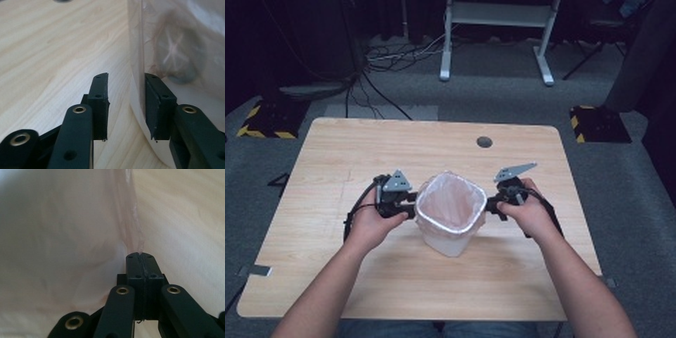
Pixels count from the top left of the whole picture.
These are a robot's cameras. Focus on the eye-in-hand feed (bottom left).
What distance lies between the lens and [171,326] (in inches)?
2.51

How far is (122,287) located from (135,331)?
0.323ft

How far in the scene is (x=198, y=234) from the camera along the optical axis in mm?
178

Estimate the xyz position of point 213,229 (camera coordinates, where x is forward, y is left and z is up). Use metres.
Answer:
(0.175, -0.123, 0.030)

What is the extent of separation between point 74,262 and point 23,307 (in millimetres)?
82

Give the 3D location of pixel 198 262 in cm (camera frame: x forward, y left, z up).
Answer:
(16.2, -9.6, -1.1)

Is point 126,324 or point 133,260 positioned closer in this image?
point 126,324

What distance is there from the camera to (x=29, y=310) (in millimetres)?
196

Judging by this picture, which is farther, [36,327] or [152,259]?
[36,327]

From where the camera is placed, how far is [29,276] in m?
0.217

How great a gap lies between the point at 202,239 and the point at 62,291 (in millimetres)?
183

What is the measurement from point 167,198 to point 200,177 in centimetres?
6.4

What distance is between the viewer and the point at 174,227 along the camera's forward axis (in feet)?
0.644

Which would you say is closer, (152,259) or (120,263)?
(152,259)

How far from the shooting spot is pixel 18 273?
0.730 ft

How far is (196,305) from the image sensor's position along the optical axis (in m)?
0.058

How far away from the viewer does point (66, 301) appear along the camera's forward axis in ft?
0.622
